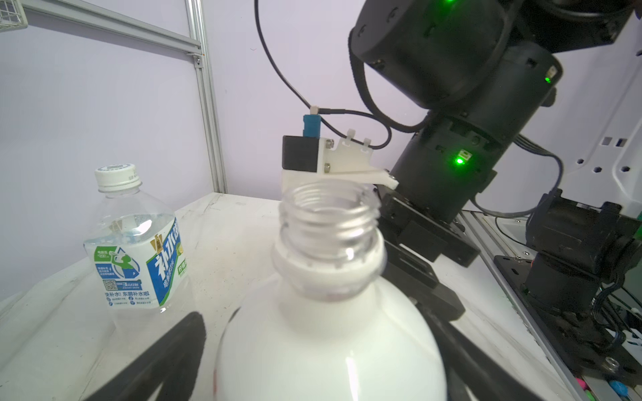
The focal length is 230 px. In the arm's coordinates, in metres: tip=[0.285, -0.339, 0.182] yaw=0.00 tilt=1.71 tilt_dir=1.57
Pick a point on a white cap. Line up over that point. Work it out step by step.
White cap: at (116, 173)
Going straight down, the gripper lands: below the picture
Error right in the picture ≈ -0.178 m
Error up in the picture ≈ 0.122 m
Picture right, in the arm's axes = (cos(yaw), sin(yaw)) = (cos(0.00), sin(0.00)) = (1.000, 0.000)
Picture up, in the arm's axes = (-sin(yaw), cos(yaw)) = (0.000, 1.000)
Move = error right × picture right + error up × picture up = -0.178 × (1.000, 0.000) + 0.122 × (0.000, 1.000) = (-0.178, 0.122) m
Target = tip + move = (0.285, -0.339) + (-0.178, 0.122) = (0.107, -0.217) m
Length of the move = √((-0.178)² + 0.122²) = 0.216 m
Already lined up (within 0.02 m)? 0.216 ≥ 0.02, so no
